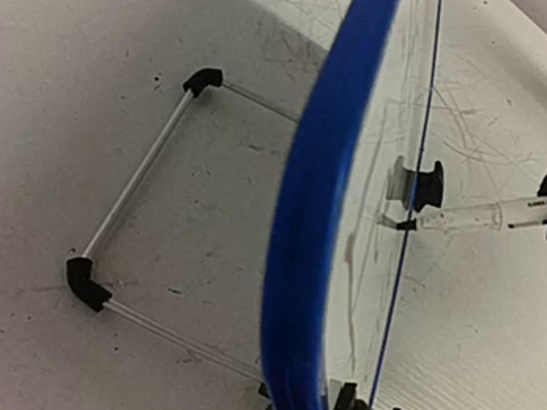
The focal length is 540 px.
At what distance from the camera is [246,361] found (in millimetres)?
246

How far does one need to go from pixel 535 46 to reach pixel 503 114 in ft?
0.613

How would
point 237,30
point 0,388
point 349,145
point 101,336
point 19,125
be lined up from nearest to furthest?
point 349,145 < point 0,388 < point 101,336 < point 19,125 < point 237,30

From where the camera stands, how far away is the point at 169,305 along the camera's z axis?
24.4 cm

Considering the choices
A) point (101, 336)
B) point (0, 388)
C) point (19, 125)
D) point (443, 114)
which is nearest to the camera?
point (0, 388)

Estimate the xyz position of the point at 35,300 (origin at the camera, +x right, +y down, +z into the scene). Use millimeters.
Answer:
(-104, 43, 218)

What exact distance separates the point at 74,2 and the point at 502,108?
37.2 centimetres

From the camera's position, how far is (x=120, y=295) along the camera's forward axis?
236mm

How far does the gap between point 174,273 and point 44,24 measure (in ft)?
0.548

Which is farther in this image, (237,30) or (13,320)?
(237,30)

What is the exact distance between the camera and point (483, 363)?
0.996 ft

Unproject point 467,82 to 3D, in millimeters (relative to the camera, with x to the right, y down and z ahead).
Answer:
(174, -108, 451)

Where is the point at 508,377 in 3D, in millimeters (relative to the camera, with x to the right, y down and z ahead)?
(145, 112, 306)

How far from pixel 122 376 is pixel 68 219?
7.6cm

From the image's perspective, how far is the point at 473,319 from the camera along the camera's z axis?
0.318 meters

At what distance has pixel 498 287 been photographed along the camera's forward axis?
0.341 metres

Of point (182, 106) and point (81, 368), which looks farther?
point (182, 106)

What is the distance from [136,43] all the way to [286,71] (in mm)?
103

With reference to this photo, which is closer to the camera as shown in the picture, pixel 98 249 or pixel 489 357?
pixel 98 249

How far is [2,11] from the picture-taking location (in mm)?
277

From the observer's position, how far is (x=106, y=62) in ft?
0.966

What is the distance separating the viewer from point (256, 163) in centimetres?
30.5
